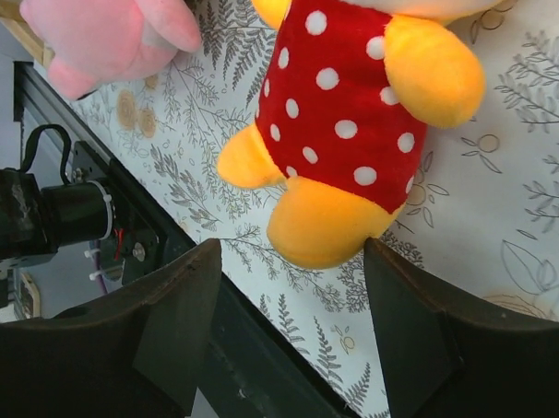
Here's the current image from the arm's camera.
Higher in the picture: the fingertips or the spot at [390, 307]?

The fingertips are higher in the picture.

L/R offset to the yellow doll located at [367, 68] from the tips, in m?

Roughly 0.026 m to the right.

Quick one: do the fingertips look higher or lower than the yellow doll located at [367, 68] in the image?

In the image, the fingertips appear lower than the yellow doll located at [367, 68].

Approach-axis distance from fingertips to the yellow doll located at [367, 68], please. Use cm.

The yellow doll located at [367, 68] is 3.3 cm ahead.

